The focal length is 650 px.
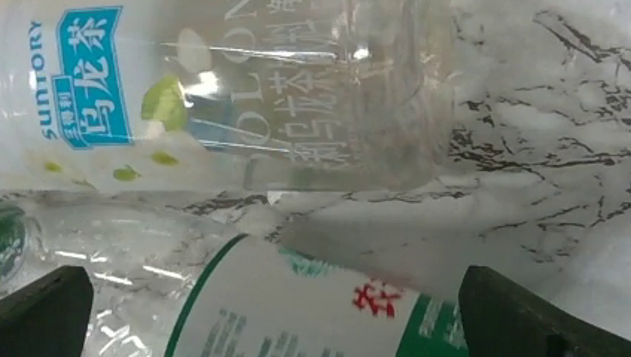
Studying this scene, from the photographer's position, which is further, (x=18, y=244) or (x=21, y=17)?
(x=18, y=244)

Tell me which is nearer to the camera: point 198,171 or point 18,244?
point 198,171

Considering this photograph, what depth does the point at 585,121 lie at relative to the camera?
178mm

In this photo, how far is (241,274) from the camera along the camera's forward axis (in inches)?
6.53

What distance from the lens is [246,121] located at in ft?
0.46

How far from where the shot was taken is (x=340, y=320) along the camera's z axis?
0.15 m

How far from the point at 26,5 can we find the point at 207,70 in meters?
0.06

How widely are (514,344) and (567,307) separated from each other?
0.278 ft

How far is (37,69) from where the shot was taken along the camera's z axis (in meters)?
0.15

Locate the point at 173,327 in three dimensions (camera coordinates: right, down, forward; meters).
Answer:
(-0.036, 0.038, 0.162)

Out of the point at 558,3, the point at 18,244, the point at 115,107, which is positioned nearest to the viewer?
the point at 115,107

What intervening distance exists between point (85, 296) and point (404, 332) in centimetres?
7.4

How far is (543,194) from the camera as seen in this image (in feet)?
0.60

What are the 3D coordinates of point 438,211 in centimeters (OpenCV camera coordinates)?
(3.7, 1.0, 19.4)

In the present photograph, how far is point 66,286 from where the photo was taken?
133 millimetres

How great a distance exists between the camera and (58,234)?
0.732 ft

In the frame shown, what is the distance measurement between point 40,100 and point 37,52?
0.01m

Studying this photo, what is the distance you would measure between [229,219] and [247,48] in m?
0.09

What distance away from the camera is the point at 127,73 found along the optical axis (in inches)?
5.77

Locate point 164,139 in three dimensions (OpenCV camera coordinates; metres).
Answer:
(-0.035, -0.009, 0.150)

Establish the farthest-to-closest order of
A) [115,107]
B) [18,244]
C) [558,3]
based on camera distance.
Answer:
1. [18,244]
2. [558,3]
3. [115,107]

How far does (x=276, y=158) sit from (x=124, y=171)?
0.04 meters

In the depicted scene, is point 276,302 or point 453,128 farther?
point 453,128
